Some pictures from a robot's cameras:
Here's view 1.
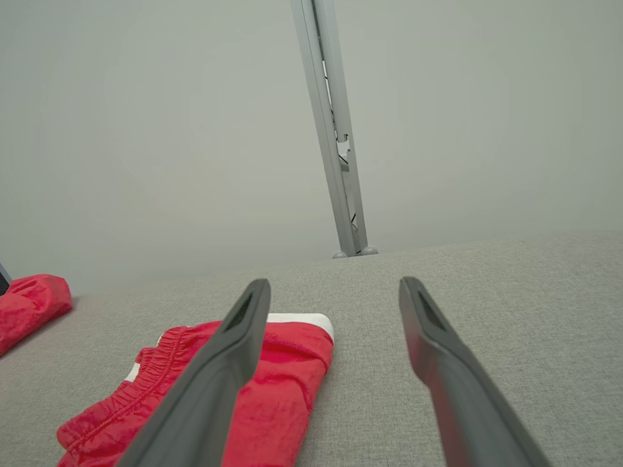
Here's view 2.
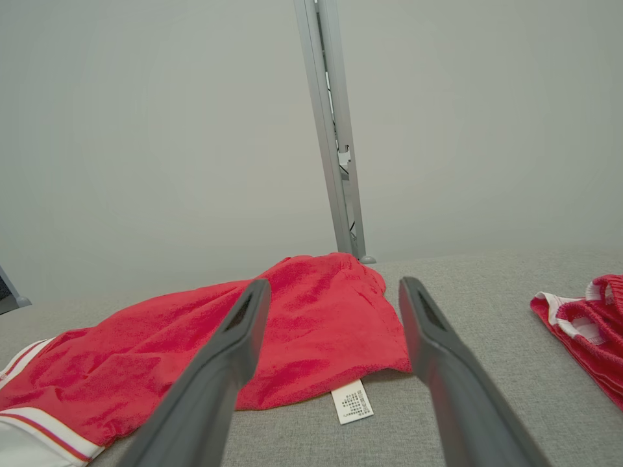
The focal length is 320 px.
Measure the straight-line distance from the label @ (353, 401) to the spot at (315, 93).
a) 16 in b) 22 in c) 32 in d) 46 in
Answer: b
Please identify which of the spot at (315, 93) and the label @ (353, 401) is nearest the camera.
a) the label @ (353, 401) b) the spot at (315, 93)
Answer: a
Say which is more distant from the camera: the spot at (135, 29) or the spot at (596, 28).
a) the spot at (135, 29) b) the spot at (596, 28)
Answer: a
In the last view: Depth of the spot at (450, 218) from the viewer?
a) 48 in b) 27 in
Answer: b
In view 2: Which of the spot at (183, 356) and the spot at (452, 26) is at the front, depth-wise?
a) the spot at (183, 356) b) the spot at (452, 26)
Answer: a
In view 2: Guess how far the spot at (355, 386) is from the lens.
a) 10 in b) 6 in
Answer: a
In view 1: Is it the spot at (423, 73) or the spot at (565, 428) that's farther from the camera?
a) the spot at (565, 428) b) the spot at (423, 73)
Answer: b
